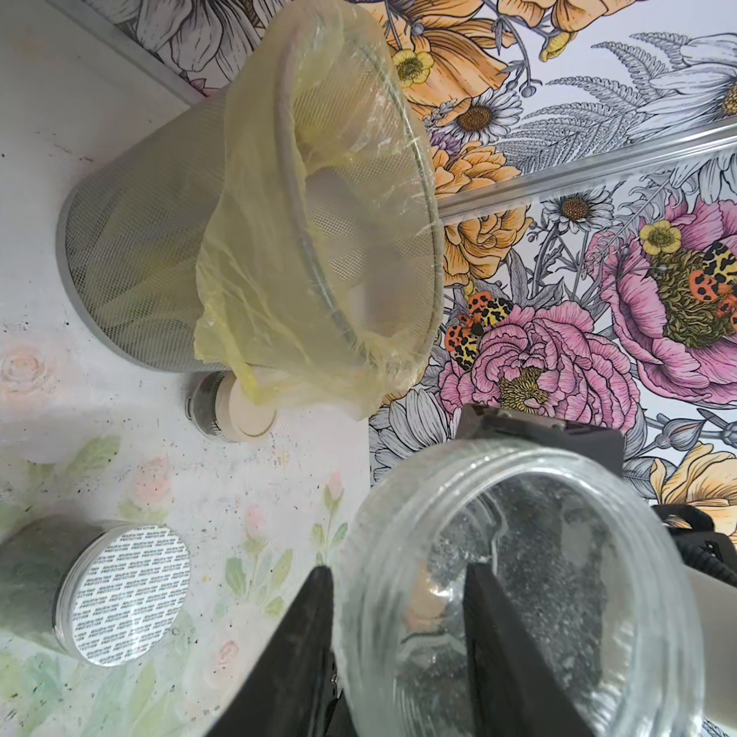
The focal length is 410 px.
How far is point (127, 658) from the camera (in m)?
0.277
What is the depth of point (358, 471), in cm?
78.0
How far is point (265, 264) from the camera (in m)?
0.238
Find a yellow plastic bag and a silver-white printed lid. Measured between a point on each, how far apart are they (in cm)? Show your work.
Yellow plastic bag: pixel (308, 244), depth ≈ 23.5 cm
Silver-white printed lid: pixel (124, 589), depth ≈ 27.8 cm
Offset across the image ≈ 24.7 cm
Depth offset = 27.8 - 23.5 = 4.3 cm
Straight-line distance = √(offset across the image² + depth offset²) = √(24.7² + 4.3²) = 25.1 cm
